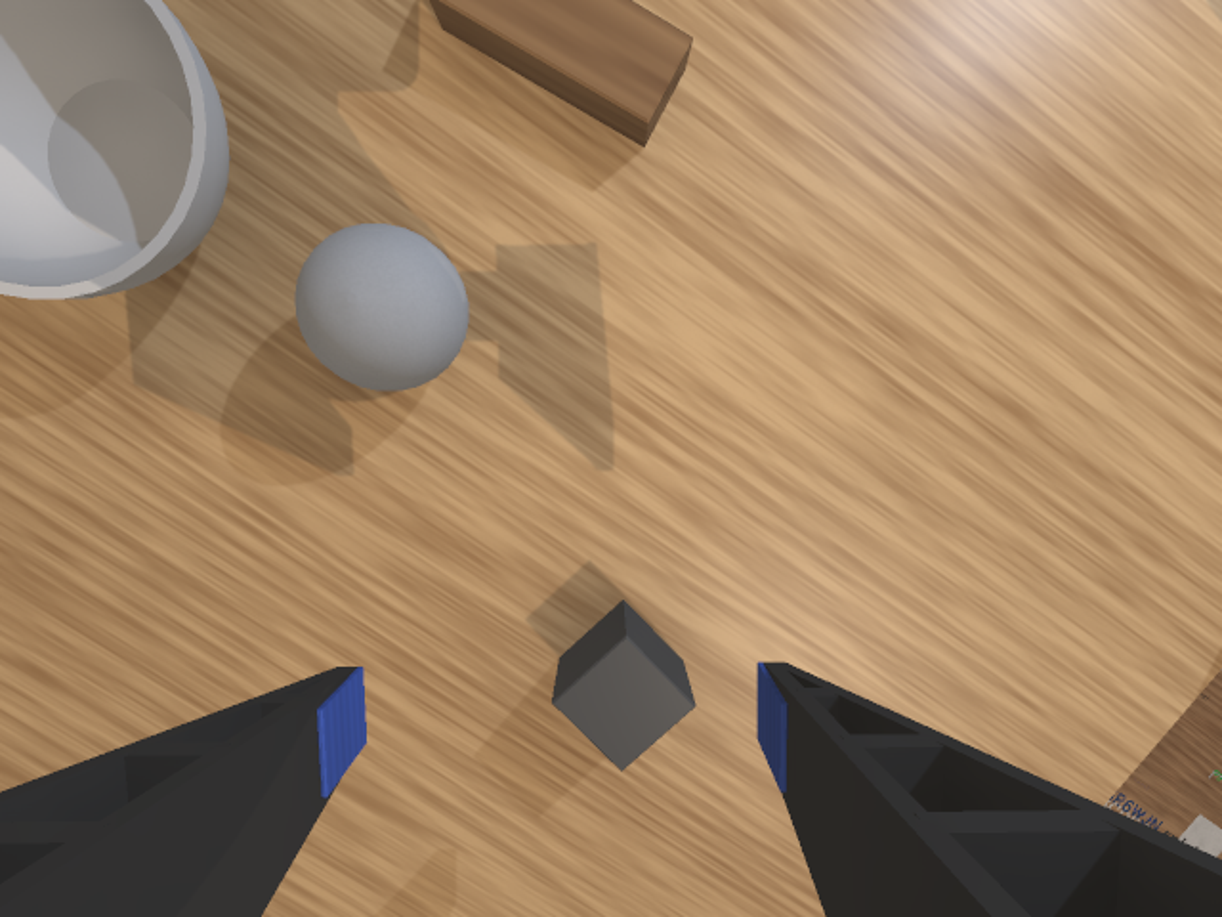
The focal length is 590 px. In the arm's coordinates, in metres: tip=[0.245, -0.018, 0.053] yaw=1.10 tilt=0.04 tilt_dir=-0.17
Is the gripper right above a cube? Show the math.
Cube: at (623, 686)
Where the gripper would land: (579, 569)
Gap right in the picture ~ 0.013 m
Gap up in the picture ~ -0.025 m
Picture right, in the arm's axes = (cos(yaw), sin(yaw)) = (cos(1.10), sin(1.10)) = (0.454, 0.891)
Picture up, in the arm's axes = (-sin(yaw), cos(yaw)) = (-0.891, 0.454)
Move = gap right * picture right + gap up * picture up = 0.013 * (0.454, 0.891) + (-0.025) * (-0.891, 0.454) = (0.028, 0.000) m
New position = tip + move = (0.245, -0.018) + (0.028, 0.000) = (0.273, -0.018) m
Length of the move = sqrt(0.028**2 + 0.000**2) = 0.028 m
Lined up (within 0.02 m)? 0.028 >= 0.02, so no
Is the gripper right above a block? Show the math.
Block: at (581, 52)
Where the gripper would land: (579, 569)
Gap right in the picture ~ 0.003 m
Gap up in the picture ~ 0.143 m
Picture right, in the arm's axes = (cos(yaw), sin(yaw)) = (cos(1.10), sin(1.10)) = (0.454, 0.891)
Picture up, in the arm's axes = (-sin(yaw), cos(yaw)) = (-0.891, 0.454)
Move = gap right * picture right + gap up * picture up = 0.003 * (0.454, 0.891) + 0.143 * (-0.891, 0.454) = (-0.126, 0.068) m
New position = tip + move = (0.245, -0.018) + (-0.126, 0.068) = (0.119, 0.050) m
Length of the move = sqrt((-0.126)**2 + 0.068**2) = 0.143 m
Lined up (within 0.02 m)? 0.143 >= 0.02, so no
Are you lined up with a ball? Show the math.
Ball: at (380, 306)
Where the gripper would land: (579, 569)
Gap right in the picture ~ -0.043 m
Gap up in the picture ~ 0.077 m
Picture right, in the arm's axes = (cos(yaw), sin(yaw)) = (cos(1.10), sin(1.10)) = (0.454, 0.891)
Picture up, in the arm's axes = (-sin(yaw), cos(yaw)) = (-0.891, 0.454)
Move = gap right * picture right + gap up * picture up = -0.043 * (0.454, 0.891) + 0.077 * (-0.891, 0.454) = (-0.088, -0.003) m
New position = tip + move = (0.245, -0.018) + (-0.088, -0.003) = (0.157, -0.021) m
Length of the move = sqrt((-0.088)**2 + (-0.003)**2) = 0.088 m
Lined up (within 0.02 m)? 0.088 >= 0.02, so no
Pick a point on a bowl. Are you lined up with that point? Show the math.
Bowl: at (104, 146)
Where the gripper would land: (579, 569)
Gap right in the picture ~ -0.133 m
Gap up in the picture ~ 0.127 m
Picture right, in the arm's axes = (cos(yaw), sin(yaw)) = (cos(1.10), sin(1.10)) = (0.454, 0.891)
Picture up, in the arm's axes = (-sin(yaw), cos(yaw)) = (-0.891, 0.454)
Move = gap right * picture right + gap up * picture up = -0.133 * (0.454, 0.891) + 0.127 * (-0.891, 0.454) = (-0.174, -0.061) m
New position = tip + move = (0.245, -0.018) + (-0.174, -0.061) = (0.071, -0.079) m
Length of the move = sqrt((-0.174)**2 + (-0.061)**2) = 0.184 m
Lined up (within 0.02 m)? 0.184 >= 0.02, so no
